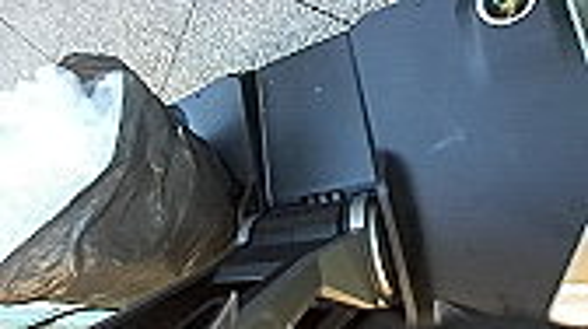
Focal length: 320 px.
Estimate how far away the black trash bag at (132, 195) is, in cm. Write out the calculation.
Actual span ≈ 22.9 cm
Edge pixels: (100, 306), (160, 105)
Span in the image = √((160 - 100)² + (306 - 105)²) = 210 px
Distance = focal length · actual span / span in the image = 320 · 22.9 / 210 = 34.9 cm
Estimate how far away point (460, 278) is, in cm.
36.4
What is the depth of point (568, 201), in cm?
32.8
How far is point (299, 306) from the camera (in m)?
0.228
